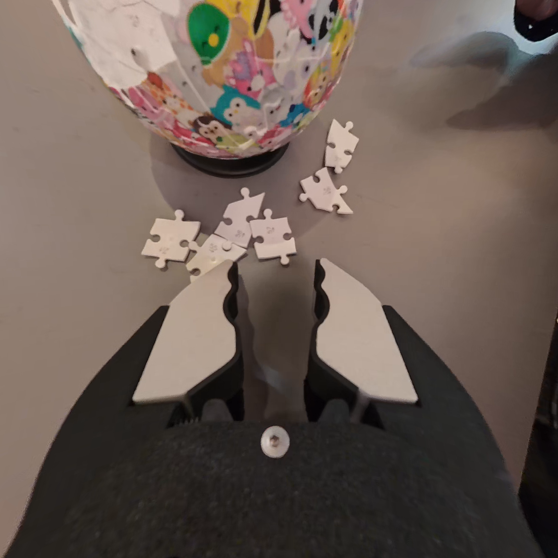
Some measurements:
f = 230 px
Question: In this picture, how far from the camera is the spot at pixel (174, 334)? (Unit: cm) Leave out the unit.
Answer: 7.9

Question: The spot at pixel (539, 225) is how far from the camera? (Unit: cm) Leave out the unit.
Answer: 19.0

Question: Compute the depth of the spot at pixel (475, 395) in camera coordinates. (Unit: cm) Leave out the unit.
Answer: 15.9

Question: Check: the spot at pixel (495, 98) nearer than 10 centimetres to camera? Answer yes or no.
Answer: no

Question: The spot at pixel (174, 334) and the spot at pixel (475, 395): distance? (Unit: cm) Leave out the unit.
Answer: 19.5

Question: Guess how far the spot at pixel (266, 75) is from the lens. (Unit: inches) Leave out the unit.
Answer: 3.3

